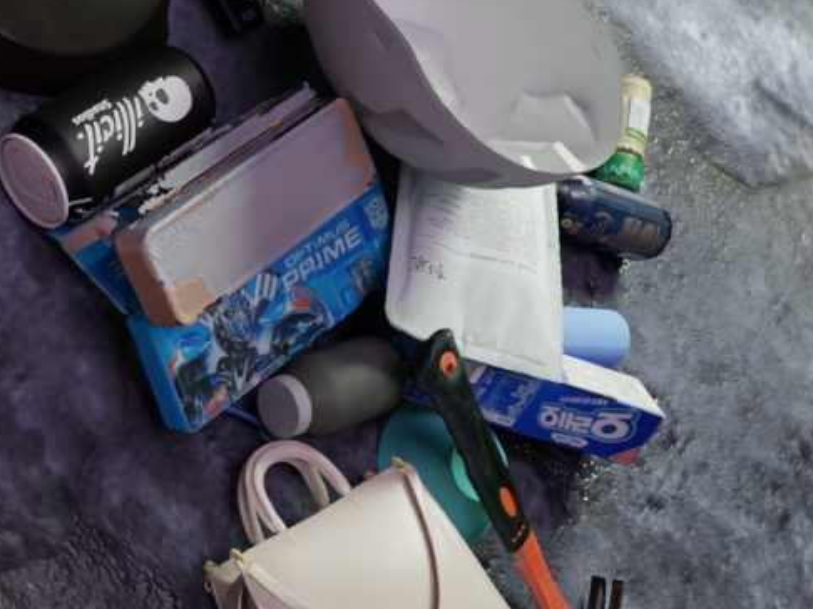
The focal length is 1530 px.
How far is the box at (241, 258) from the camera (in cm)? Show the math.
Opposite edges: (127, 328), (377, 175)
True size ≈ 20.9 cm
Size in pixels = √((377 − 127)² + (328 − 175)²) = 293 px
Depth = focal length × true size ÷ size in pixels = 1530 × 20.9 ÷ 293 = 109.1 cm
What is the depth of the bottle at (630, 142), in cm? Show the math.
Opposite edges: (649, 81), (615, 187)
True size ≈ 9.7 cm
Size in pixels = √((649 − 615)² + (187 − 81)²) = 111 px
Depth = focal length × true size ÷ size in pixels = 1530 × 9.7 ÷ 111 = 133.7 cm
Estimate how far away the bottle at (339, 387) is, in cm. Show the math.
Opposite edges: (258, 417), (404, 362)
True size ≈ 11.2 cm
Size in pixels = √((404 − 258)² + (417 − 362)²) = 156 px
Depth = focal length × true size ÷ size in pixels = 1530 × 11.2 ÷ 156 = 109.8 cm
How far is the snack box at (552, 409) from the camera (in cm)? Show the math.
Opposite edges: (465, 362), (663, 420)
True size ≈ 16.0 cm
Size in pixels = √((663 − 465)² + (420 − 362)²) = 206 px
Depth = focal length × true size ÷ size in pixels = 1530 × 16.0 ÷ 206 = 118.8 cm
